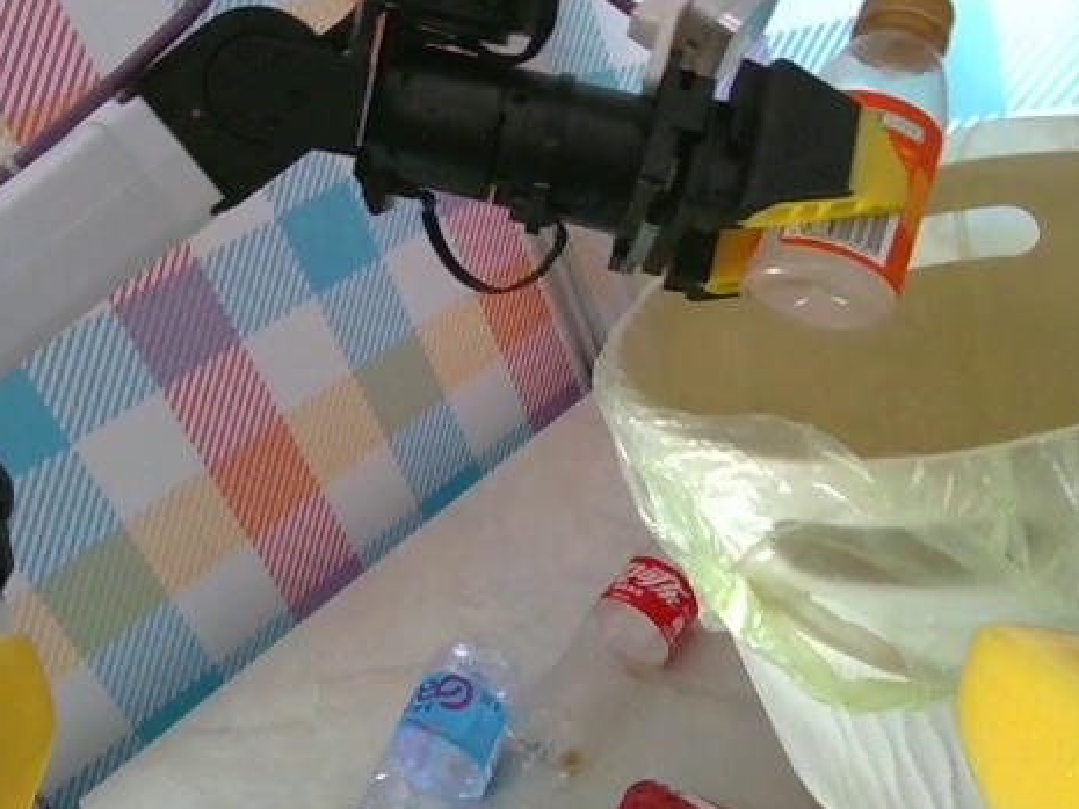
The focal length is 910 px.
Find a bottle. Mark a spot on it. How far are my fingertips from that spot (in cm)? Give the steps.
Where the fingertips would meet: at (500, 678), depth ~ 9.3 cm
Bottle: at (437, 766), depth ~ 57.1 cm
Forward = object depth - fingertip depth = 57.1 - 9.3 = 47.8 cm
Right of the fingertips ~ -3.2 cm
Down from the fingertips ~ 23.6 cm
Total distance = sqrt(forward**2 + right**2 + down**2) = sqrt(47.8**2 + (-3.2)**2 + 23.6**2) = 53.4 cm
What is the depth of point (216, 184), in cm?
33.5
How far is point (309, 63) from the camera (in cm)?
32.3
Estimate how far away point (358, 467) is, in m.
0.95
